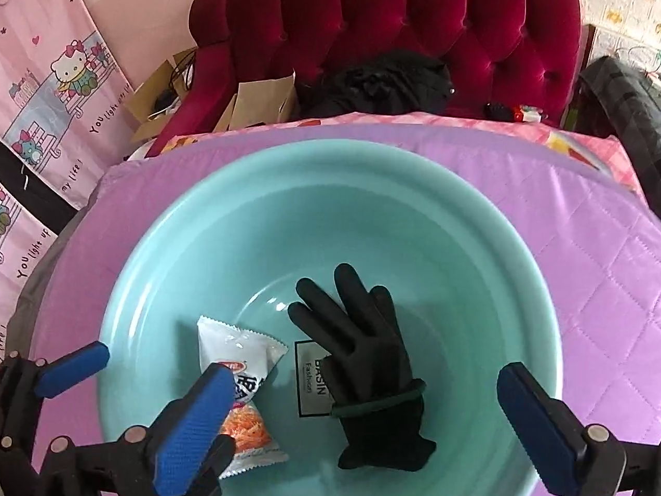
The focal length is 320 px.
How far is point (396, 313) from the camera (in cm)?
23.1
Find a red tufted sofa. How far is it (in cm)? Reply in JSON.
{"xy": [400, 17], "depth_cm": 69.1}
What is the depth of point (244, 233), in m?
0.22
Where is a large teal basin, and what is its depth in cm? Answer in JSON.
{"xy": [525, 285], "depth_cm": 14.0}
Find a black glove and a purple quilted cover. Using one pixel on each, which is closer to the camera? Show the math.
Black glove: at (369, 364), depth ≈ 18.6 cm
Purple quilted cover: at (634, 285), depth ≈ 20.8 cm
Compare the depths: 18.6 < 20.8
Closer to the camera: black glove
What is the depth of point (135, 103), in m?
0.82
